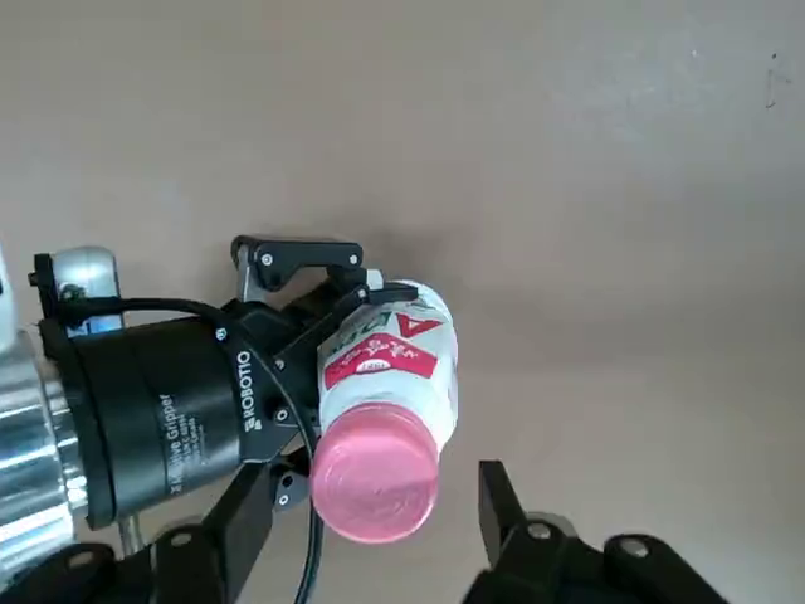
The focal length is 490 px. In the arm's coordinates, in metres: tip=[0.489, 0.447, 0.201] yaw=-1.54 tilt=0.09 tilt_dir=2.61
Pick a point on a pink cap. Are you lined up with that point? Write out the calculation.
Pink cap: at (375, 471)
Going straight down, the gripper lands at: (377, 474)
Error right in the picture ≈ 0.000 m
Error up in the picture ≈ 0.004 m
Picture right, in the arm's axes = (cos(yaw), sin(yaw)) = (cos(-1.54), sin(-1.54)) = (0.031, -1.000)
Picture up, in the arm's axes = (-sin(yaw), cos(yaw)) = (1.000, 0.031)
Move = error right × picture right + error up × picture up = 0.000 × (0.031, -1.000) + 0.004 × (1.000, 0.031) = (0.004, 0.000) m
Goal = tip + move = (0.489, 0.447) + (0.004, 0.000) = (0.493, 0.447) m
Length of the move = √(0.004² + 0.000²) = 0.004 m
Lined up (within 0.02 m)? 0.004 < 0.02, so yes
